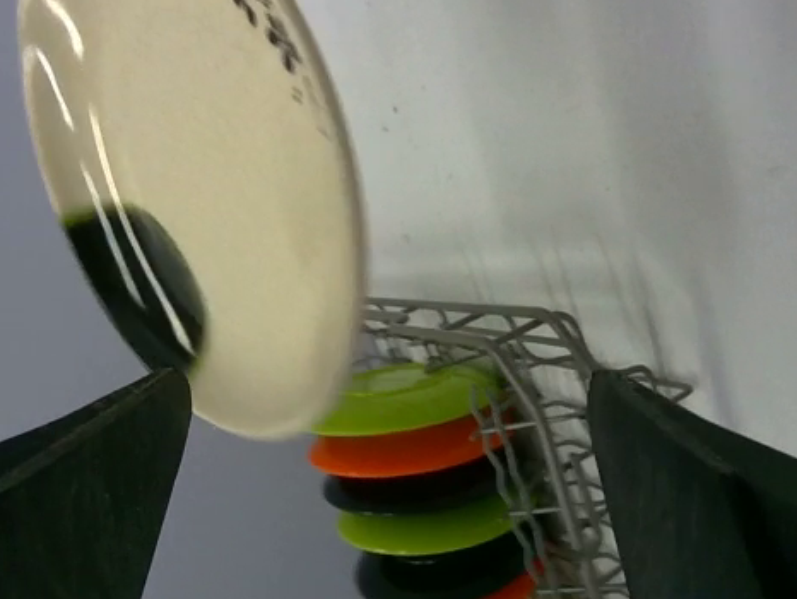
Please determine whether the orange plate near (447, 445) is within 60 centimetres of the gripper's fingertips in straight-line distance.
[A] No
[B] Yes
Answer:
B
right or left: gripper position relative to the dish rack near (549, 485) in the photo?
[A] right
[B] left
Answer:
B
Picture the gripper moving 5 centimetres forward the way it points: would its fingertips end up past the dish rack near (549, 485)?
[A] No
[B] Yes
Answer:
A
